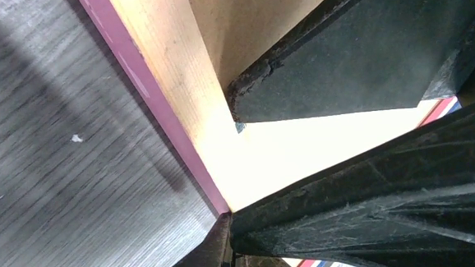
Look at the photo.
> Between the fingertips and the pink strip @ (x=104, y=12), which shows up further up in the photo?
the pink strip @ (x=104, y=12)
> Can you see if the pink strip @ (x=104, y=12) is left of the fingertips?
yes
